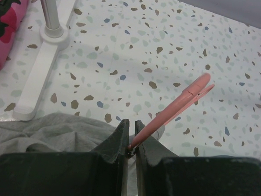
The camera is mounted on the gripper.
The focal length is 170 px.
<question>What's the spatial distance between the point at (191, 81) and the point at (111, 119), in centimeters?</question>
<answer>Roughly 22.6 centimeters in a straight line.</answer>
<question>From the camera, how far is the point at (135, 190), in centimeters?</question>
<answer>I'd say 29.8 centimeters.</answer>
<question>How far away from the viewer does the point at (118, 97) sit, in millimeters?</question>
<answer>371 millimeters.</answer>
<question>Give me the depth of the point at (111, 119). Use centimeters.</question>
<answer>Depth: 35.1 centimeters.</answer>
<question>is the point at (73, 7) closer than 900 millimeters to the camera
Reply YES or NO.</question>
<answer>YES.</answer>
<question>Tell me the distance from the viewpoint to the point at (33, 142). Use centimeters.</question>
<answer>That's 21.7 centimeters.</answer>
